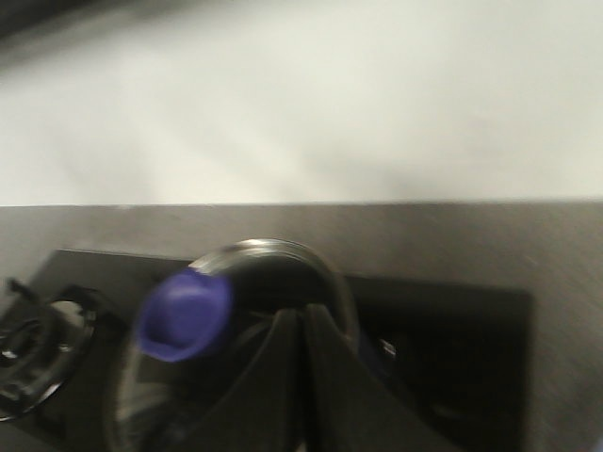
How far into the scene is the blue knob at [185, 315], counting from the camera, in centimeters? ~27.0 centimeters
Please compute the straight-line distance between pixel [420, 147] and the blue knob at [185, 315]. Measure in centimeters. ~29.3 centimeters
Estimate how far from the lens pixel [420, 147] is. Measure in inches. ~18.1 inches
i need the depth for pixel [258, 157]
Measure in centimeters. ~54.7 centimeters
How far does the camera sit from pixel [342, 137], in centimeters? ~48.2 centimeters
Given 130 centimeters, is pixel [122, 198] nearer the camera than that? yes
